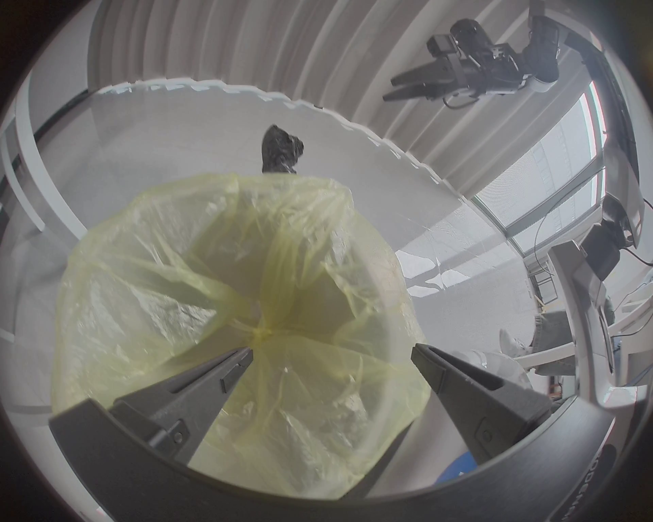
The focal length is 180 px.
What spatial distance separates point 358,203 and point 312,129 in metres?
0.480

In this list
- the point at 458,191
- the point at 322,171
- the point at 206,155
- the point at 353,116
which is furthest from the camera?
the point at 458,191

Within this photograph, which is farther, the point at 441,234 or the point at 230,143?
the point at 441,234

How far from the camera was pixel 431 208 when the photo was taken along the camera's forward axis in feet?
2.767

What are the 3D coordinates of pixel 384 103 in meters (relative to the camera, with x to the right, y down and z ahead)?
(0.378, -1.039, 0.897)

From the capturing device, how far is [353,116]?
0.981 meters

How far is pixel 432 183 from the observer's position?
1041 mm

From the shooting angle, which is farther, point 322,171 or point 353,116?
point 353,116

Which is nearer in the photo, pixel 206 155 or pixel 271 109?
pixel 206 155

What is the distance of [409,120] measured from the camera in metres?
0.944

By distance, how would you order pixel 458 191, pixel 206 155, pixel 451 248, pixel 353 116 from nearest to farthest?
pixel 206 155, pixel 451 248, pixel 353 116, pixel 458 191

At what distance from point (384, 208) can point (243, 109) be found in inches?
30.64

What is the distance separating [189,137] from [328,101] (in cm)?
94.9

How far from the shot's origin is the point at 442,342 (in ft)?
1.614

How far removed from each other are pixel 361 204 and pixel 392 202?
0.618ft

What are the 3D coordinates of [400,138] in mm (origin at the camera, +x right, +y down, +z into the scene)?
(529, -881, 1059)

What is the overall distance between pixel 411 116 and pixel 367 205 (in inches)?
36.71

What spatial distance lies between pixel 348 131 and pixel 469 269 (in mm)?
1006

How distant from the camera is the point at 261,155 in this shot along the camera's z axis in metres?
0.521

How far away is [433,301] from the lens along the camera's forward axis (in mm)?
549

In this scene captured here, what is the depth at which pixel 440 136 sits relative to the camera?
955 millimetres

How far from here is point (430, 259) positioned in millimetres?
639

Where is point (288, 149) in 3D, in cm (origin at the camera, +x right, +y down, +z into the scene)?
(-8.9, -26.2, 36.9)
